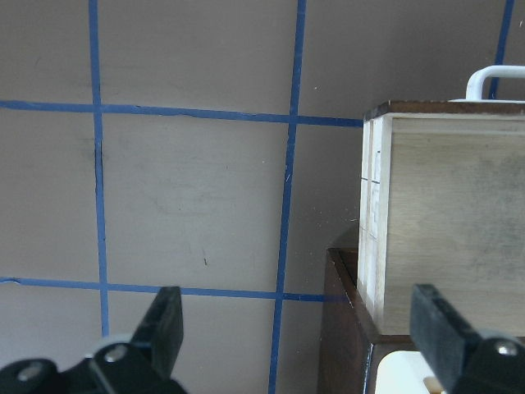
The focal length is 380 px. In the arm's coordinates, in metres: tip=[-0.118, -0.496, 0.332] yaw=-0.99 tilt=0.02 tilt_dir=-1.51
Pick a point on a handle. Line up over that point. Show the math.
Handle: pixel (505, 71)
Going straight down, the gripper lands at: (278, 170)
Gap right in the image ≈ 0.192 m
Gap up in the image ≈ 0.103 m
Image right, in the arm's axes = (cos(yaw), sin(yaw)) = (cos(-0.99), sin(-0.99)) = (0.549, -0.836)
Image up, in the arm's axes = (-sin(yaw), cos(yaw)) = (0.836, 0.549)
Move = gap right * image right + gap up * image up = 0.192 * (0.549, -0.836) + 0.103 * (0.836, 0.549) = (0.192, -0.104) m
New position = tip + move = (-0.118, -0.496) + (0.192, -0.104) = (0.074, -0.600) m
Distance to move = sqrt(0.192^2 + (-0.104)^2) = 0.218 m
Lined up before the move (within 0.02 m)? 0.218 >= 0.02, so no
